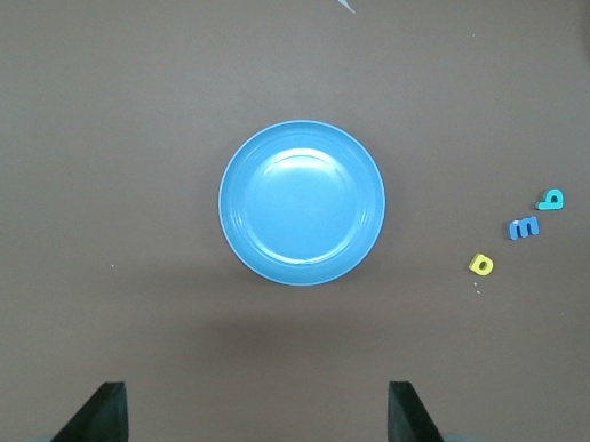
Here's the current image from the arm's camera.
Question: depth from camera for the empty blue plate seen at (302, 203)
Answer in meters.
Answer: 0.545 m.

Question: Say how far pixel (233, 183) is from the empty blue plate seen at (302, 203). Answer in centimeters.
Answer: 8.7 cm.

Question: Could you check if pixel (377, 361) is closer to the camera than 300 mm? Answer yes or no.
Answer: No.

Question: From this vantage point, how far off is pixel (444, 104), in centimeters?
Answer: 54.5 cm.

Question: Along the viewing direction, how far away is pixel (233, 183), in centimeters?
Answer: 53.1 cm.

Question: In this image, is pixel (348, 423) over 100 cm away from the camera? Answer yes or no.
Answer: No.

